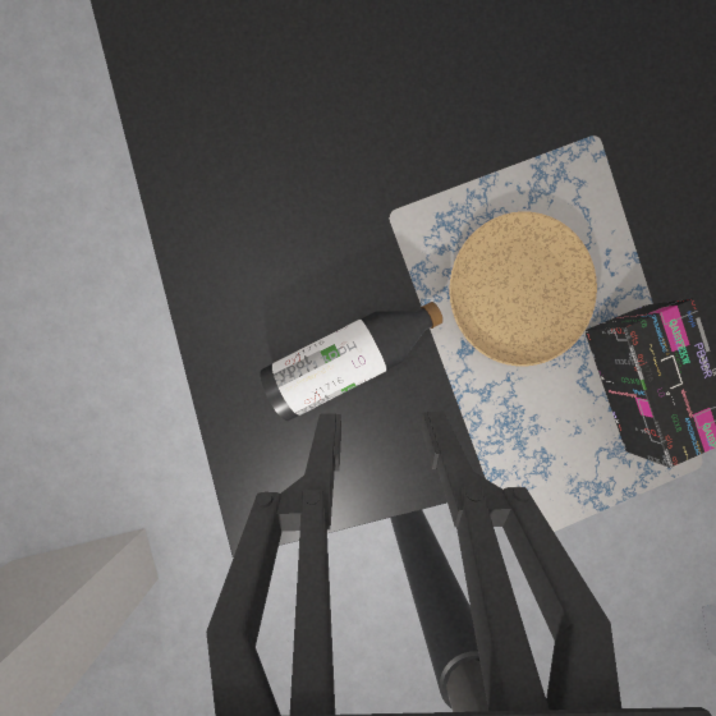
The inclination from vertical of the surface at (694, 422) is 90°.
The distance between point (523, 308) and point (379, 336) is 21.8 centimeters.
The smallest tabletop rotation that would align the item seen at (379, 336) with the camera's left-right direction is 27°.
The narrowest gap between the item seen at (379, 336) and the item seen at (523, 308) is 2.5 centimeters.
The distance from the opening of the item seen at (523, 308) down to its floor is 1.4 centimeters.
